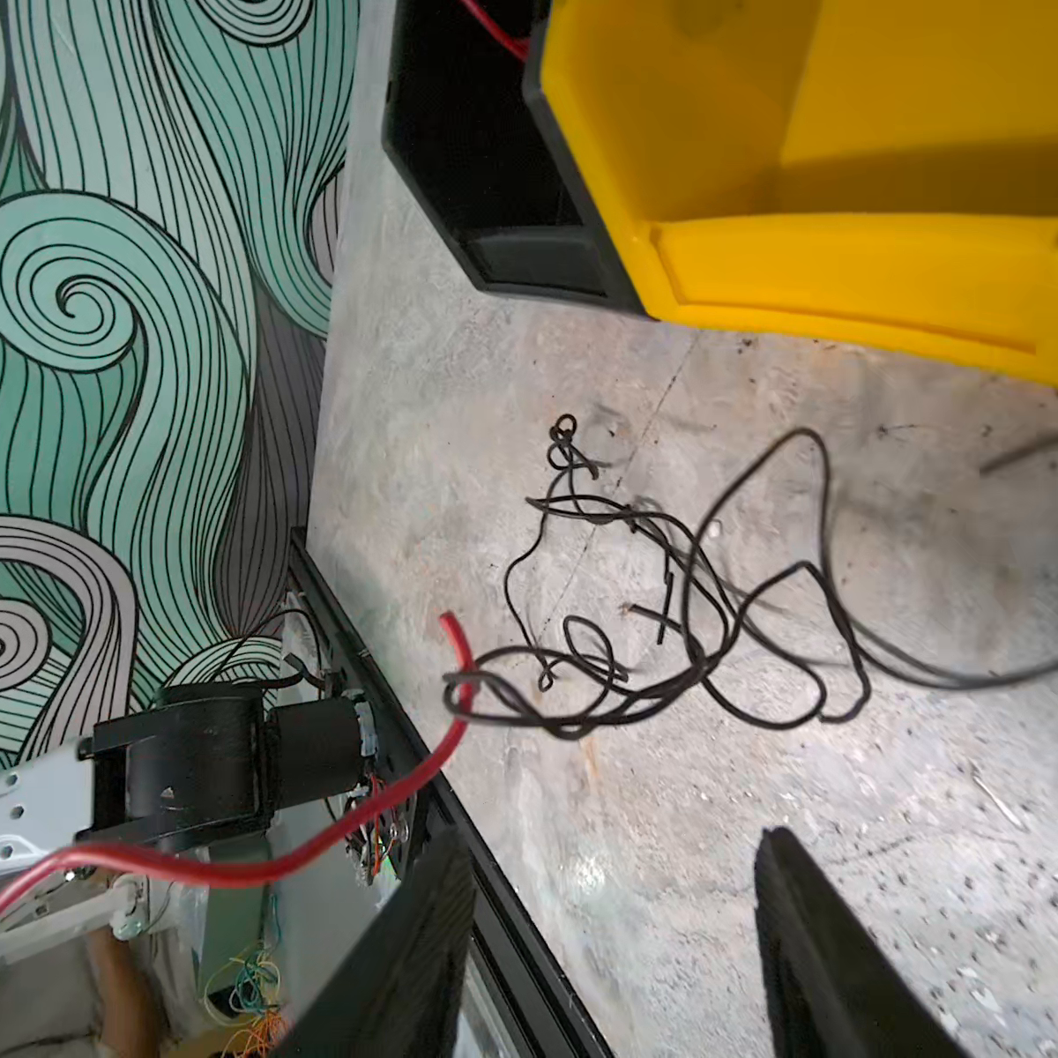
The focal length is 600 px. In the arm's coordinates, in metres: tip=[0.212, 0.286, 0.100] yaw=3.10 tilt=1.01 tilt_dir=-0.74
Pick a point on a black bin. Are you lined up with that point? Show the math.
Black bin: at (463, 138)
Where the gripper would land if lowered vertically: (883, 755)
Offset right in the picture ≈ -0.128 m
Offset up in the picture ≈ 0.207 m
Picture right, in the arm's axes = (cos(yaw), sin(yaw)) = (cos(3.10), sin(3.10)) = (-0.999, 0.042)
Picture up, in the arm's axes = (-sin(yaw), cos(yaw)) = (-0.042, -0.999)
Move = offset right * picture right + offset up * picture up = -0.128 * (-0.999, 0.042) + 0.207 * (-0.042, -0.999) = (0.119, -0.212) m
Target = tip + move = (0.212, 0.286) + (0.119, -0.212) = (0.331, 0.074) m
Length of the move = sqrt(0.119^2 + (-0.212)^2) = 0.243 m
Lined up (within 0.02 m)? 0.243 >= 0.02, so no
